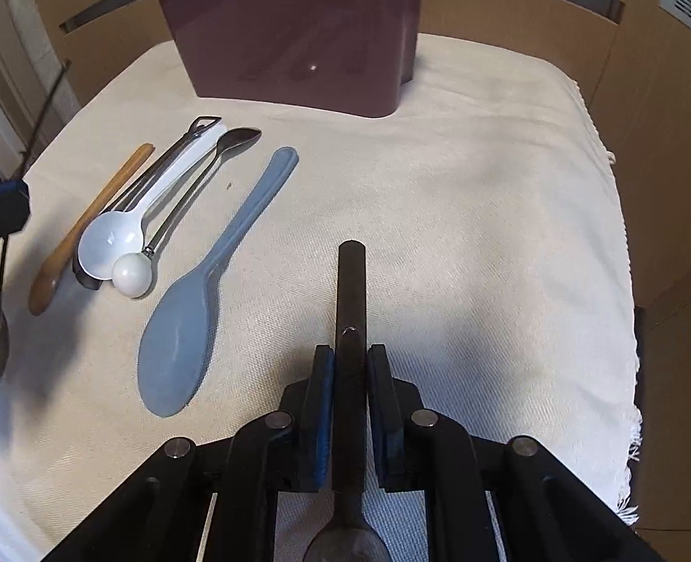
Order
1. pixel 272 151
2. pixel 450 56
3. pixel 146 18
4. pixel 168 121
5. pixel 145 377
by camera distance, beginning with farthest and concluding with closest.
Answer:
pixel 146 18 → pixel 450 56 → pixel 168 121 → pixel 272 151 → pixel 145 377

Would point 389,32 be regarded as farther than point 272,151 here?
No

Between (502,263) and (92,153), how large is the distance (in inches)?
12.81

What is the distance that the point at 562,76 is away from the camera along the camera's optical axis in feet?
0.76

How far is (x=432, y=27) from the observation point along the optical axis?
275 millimetres

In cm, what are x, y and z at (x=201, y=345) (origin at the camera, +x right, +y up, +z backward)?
(-5.8, -2.6, -12.3)

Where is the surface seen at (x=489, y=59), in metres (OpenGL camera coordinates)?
(0.141, 0.215, -0.248)

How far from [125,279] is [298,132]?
13.8 centimetres

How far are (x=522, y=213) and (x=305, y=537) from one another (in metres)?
0.18

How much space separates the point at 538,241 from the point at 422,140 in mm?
94

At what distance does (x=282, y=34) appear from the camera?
160 millimetres

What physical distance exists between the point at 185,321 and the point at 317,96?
167mm

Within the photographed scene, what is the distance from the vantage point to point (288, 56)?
175mm

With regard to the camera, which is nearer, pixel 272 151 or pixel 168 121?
pixel 272 151

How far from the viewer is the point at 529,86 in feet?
0.71

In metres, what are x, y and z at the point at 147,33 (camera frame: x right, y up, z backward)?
(-0.311, 0.380, -0.336)

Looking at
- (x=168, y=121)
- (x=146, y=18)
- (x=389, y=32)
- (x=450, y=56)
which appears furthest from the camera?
(x=146, y=18)

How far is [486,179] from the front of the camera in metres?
0.17

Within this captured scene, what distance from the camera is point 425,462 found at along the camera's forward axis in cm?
7.1

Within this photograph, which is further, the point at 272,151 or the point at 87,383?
the point at 272,151

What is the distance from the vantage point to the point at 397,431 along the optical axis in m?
0.08

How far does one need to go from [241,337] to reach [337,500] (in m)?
0.08

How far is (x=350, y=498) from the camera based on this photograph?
9.5 cm
